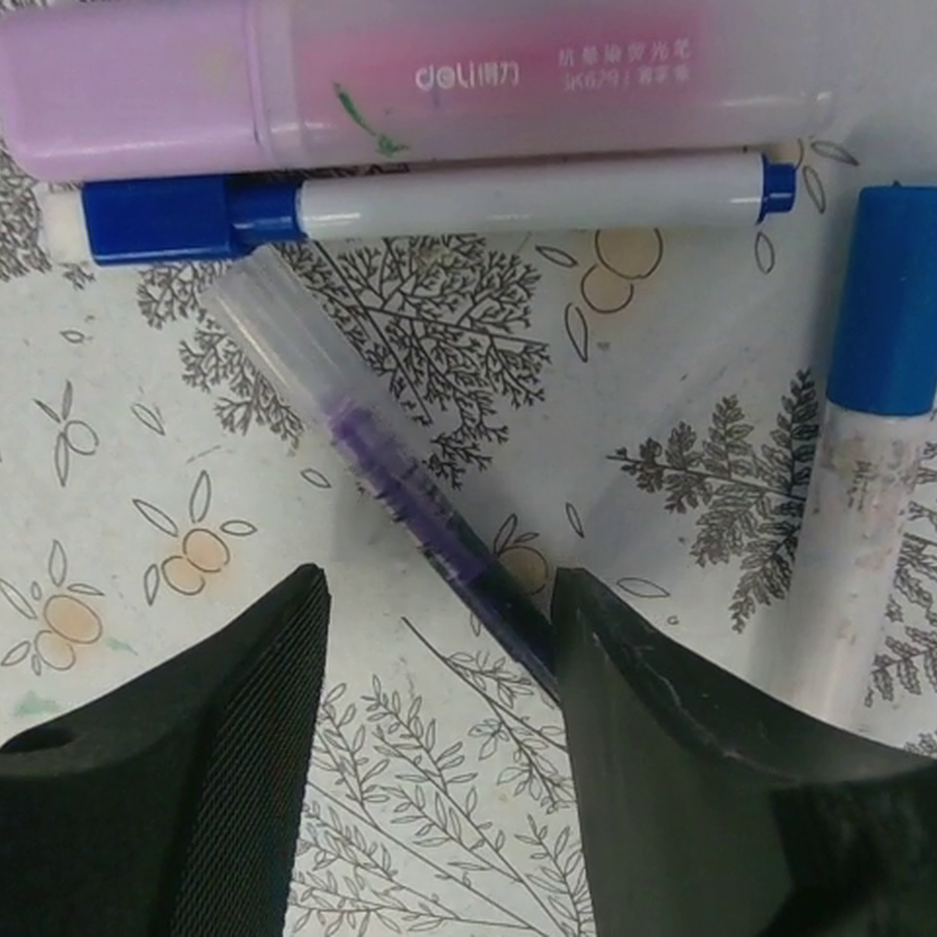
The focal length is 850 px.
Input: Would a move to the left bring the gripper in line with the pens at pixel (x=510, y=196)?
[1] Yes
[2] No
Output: 2
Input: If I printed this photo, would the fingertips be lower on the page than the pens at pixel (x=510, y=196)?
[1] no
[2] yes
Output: 2
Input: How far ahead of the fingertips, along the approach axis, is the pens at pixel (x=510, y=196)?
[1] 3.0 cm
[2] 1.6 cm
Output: 1
